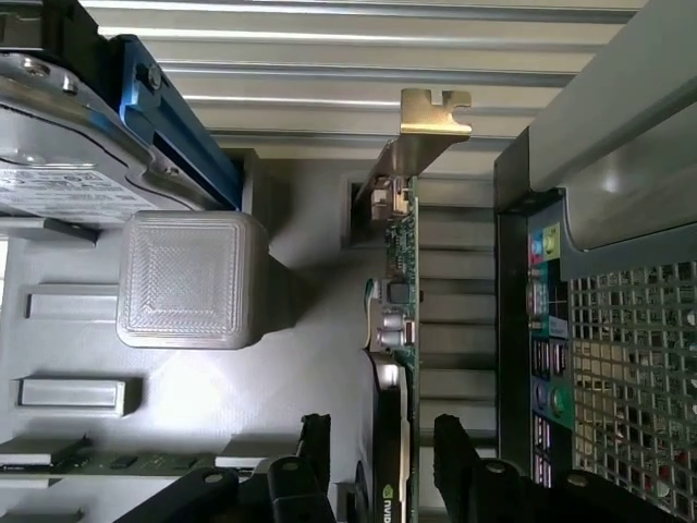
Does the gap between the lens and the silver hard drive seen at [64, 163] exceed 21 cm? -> no
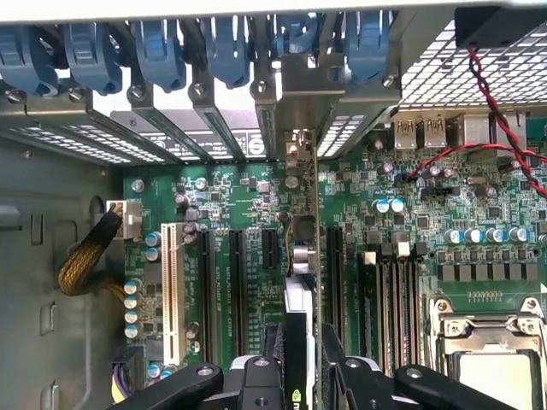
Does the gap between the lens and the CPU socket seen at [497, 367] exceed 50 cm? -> no
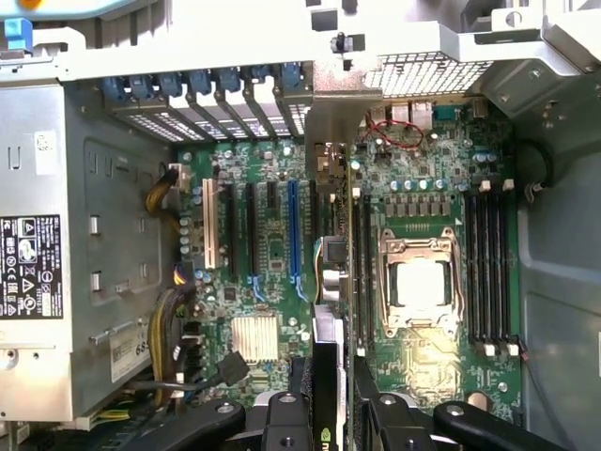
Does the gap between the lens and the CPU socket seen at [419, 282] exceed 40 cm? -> no
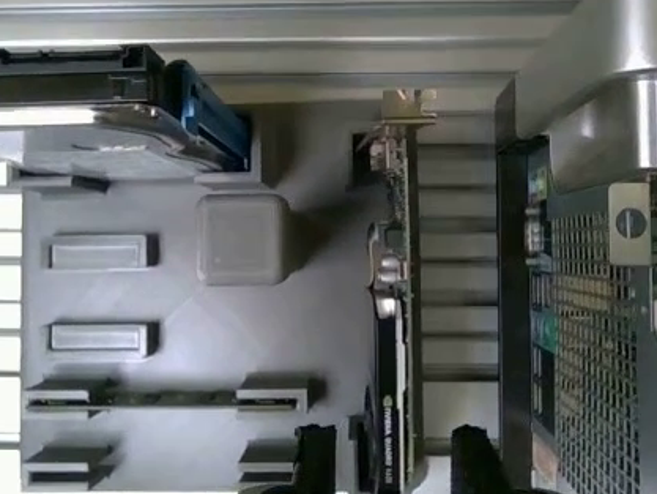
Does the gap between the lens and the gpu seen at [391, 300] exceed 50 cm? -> no
